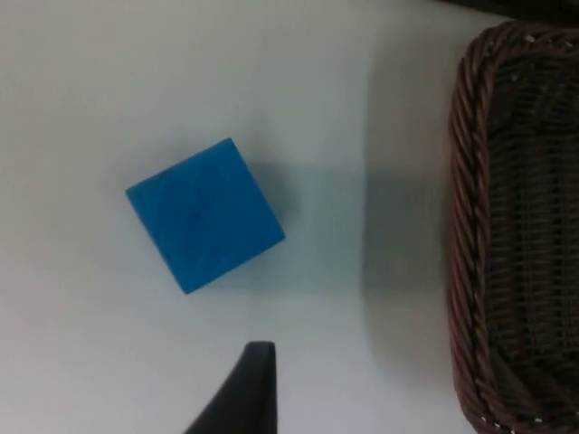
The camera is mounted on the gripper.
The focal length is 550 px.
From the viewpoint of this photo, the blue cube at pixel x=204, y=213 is 9.1 in away.
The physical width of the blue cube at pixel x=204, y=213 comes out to 1.9 in.
